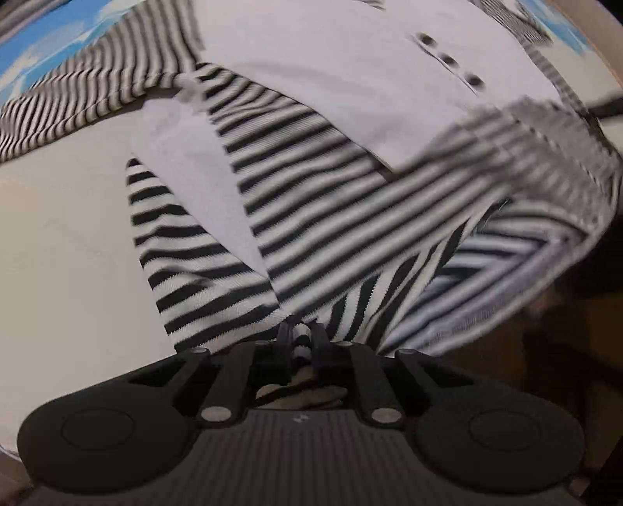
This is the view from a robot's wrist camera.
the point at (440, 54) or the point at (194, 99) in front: the point at (194, 99)
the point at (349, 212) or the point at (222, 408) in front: the point at (222, 408)
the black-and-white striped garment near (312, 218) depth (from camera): 179mm
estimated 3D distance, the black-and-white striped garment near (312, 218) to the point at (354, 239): 29mm
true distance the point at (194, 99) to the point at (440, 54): 257mm
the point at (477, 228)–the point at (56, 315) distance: 318mm
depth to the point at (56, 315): 161mm
